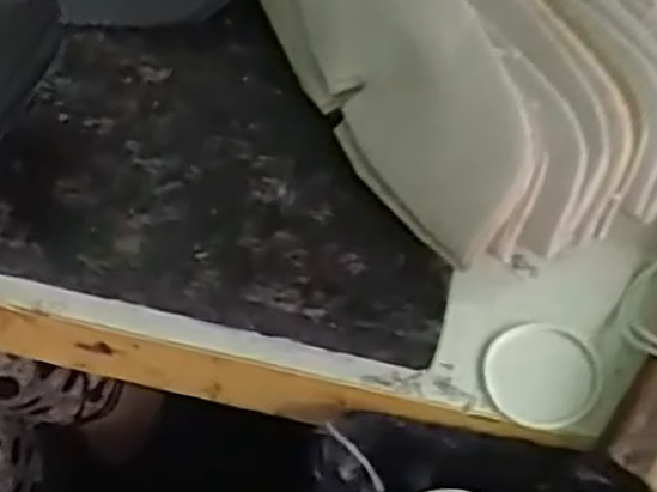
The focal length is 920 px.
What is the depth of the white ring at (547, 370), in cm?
33.3
